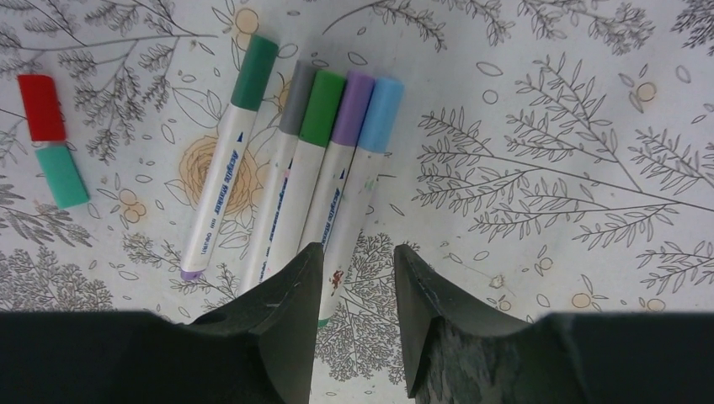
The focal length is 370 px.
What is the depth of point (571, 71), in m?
0.149
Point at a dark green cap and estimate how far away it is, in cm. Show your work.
Pixel: (256, 67)
Endpoints: (243, 108), (265, 39)
Apparent span = sqrt((265 - 243)^2 + (108 - 39)^2) = 72 px
Actual span: about 3.0 cm
Depth = focal length * actual span / apparent span = 370 * 3.0 / 72 = 15.4 cm
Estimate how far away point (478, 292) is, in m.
0.179
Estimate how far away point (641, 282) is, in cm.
16.9
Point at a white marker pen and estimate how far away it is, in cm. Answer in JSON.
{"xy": [360, 83], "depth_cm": 15.1}
